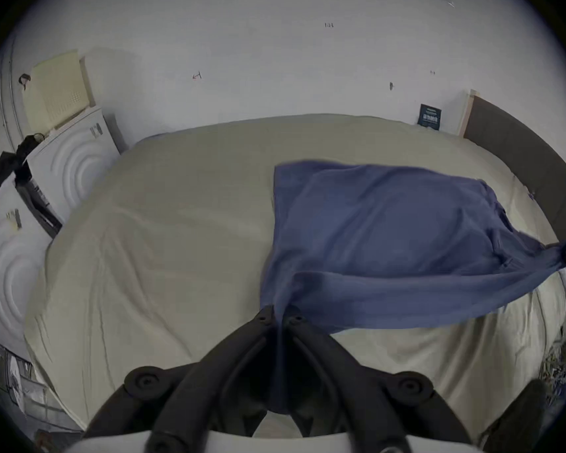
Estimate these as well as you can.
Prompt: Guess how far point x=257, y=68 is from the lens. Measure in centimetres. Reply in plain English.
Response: Point x=257, y=68 is at a depth of 67.0 cm.

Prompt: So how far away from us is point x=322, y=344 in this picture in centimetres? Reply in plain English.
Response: The camera is separated from point x=322, y=344 by 7.0 cm.

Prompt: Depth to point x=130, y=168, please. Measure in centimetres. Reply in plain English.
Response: The distance from the camera to point x=130, y=168 comes out to 55.3 cm.

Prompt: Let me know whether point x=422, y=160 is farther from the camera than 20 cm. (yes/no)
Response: yes

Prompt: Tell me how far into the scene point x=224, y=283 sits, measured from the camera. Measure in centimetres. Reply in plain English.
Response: The range from the camera to point x=224, y=283 is 22.8 cm.

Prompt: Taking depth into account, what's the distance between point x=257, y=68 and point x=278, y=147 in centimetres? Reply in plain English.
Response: A straight line from point x=257, y=68 to point x=278, y=147 would be 55.0 cm long.

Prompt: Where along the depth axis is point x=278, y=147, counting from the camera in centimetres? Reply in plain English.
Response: The z-distance from the camera to point x=278, y=147 is 50.3 cm.

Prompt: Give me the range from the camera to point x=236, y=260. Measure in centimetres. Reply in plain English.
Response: The estimated depth of point x=236, y=260 from the camera is 25.1 cm.

